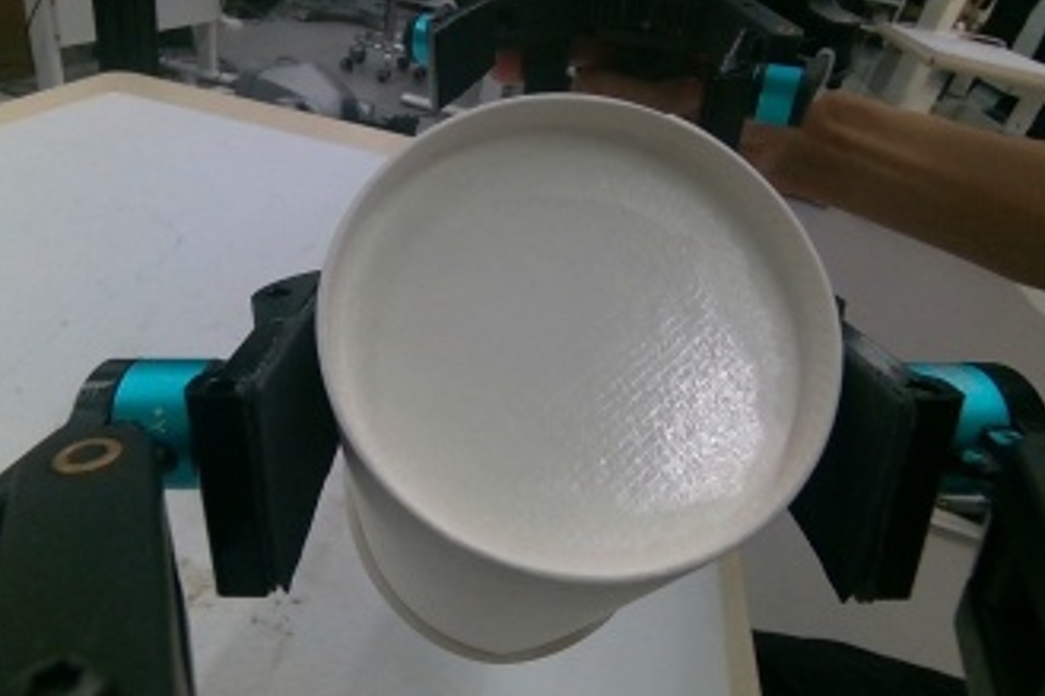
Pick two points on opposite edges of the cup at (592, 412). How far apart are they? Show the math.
Actual span ≈ 6.3 cm
Edge pixels: (429, 133), (684, 569)
Apparent span = √((684 − 429)² + (569 − 133)²) = 505 px
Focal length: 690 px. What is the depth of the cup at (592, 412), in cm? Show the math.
Distance = focal length × actual span / apparent span = 690 × 6.3 / 505 = 8.6 cm
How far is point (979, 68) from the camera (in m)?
2.360
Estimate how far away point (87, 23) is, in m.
1.927
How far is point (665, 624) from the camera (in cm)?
24.2
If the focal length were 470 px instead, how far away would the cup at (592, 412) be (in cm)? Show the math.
Distance = focal length × actual span / apparent span = 470 × 6.3 / 505 = 5.9 cm
